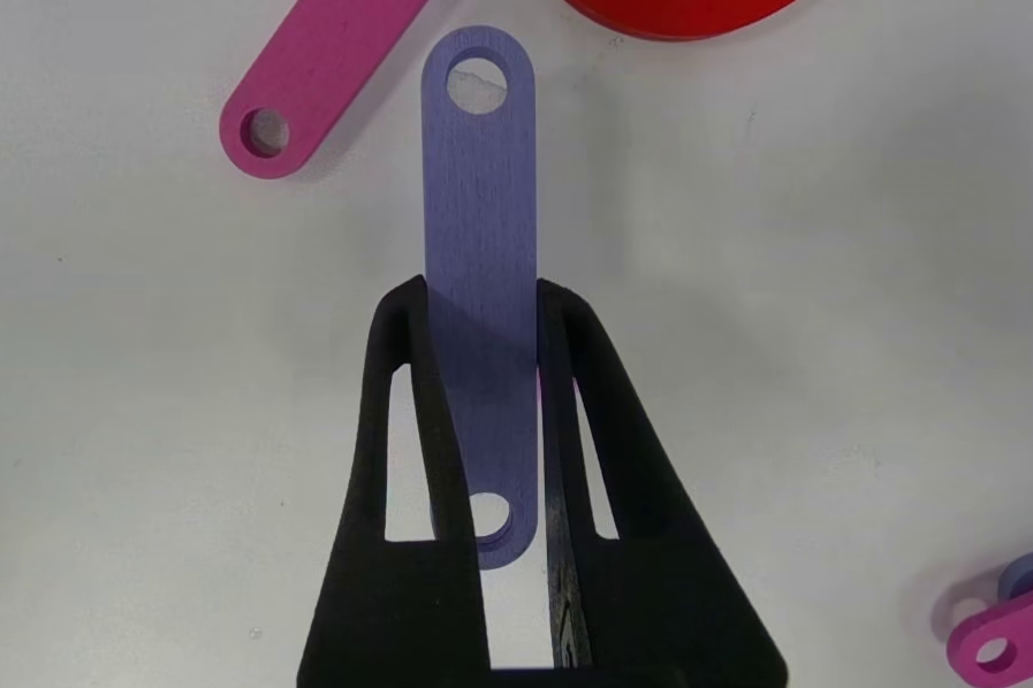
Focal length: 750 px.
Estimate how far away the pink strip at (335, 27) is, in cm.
13.2
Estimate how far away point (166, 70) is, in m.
0.142
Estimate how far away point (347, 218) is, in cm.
15.1
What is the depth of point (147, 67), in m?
0.142
